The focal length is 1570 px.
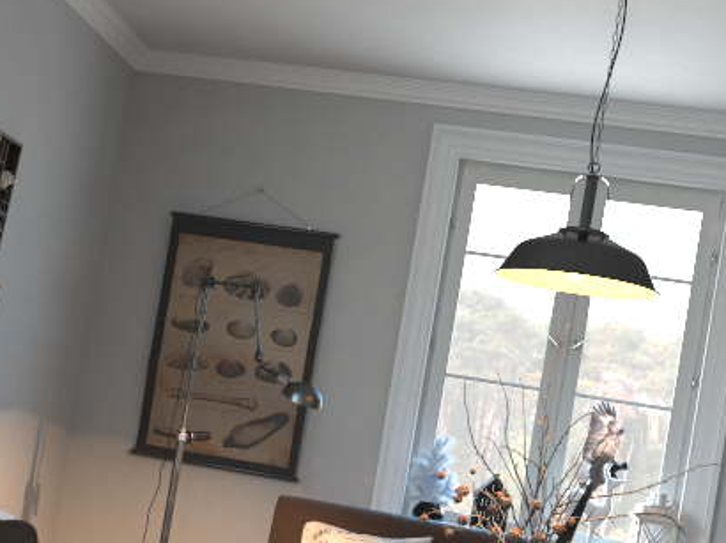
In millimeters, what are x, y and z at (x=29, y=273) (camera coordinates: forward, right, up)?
(6343, -1363, -4)

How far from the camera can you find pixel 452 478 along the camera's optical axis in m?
6.90

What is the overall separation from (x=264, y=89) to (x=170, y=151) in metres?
0.52

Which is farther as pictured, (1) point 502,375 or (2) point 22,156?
(1) point 502,375

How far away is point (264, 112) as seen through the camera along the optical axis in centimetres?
729

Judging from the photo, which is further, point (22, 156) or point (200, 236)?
point (200, 236)

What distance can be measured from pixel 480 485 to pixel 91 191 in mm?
2173

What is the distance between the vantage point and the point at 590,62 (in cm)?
646

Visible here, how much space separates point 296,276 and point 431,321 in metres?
0.64

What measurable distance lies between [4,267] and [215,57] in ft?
5.58

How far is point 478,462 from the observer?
7.00 metres

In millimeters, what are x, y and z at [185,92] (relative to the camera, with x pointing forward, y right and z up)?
(7347, -831, 833)

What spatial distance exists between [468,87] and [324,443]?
5.60 feet

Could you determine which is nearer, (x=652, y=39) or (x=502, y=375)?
(x=652, y=39)

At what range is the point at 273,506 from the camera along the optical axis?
7.03 m

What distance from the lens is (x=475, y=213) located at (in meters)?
7.15

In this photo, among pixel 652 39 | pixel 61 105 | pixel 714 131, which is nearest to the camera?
pixel 652 39

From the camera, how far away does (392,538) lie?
634cm

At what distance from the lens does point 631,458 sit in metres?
6.92

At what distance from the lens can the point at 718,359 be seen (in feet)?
22.6

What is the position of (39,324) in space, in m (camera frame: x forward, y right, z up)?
(6.55, -1.37, -0.22)

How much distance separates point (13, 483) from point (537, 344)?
7.79ft

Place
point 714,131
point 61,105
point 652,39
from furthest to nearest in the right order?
1. point 714,131
2. point 61,105
3. point 652,39
